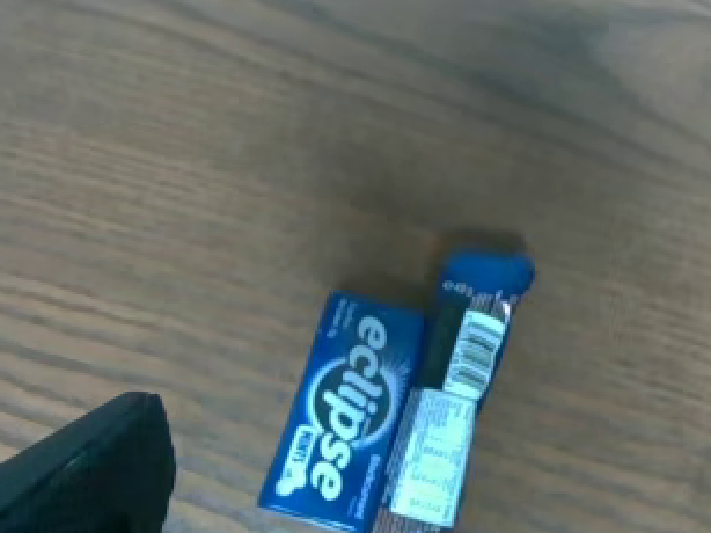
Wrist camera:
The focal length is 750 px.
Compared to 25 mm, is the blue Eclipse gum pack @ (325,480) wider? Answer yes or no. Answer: yes
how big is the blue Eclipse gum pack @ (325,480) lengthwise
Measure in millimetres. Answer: 75 mm
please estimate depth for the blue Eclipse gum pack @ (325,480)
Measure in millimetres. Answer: 249 mm
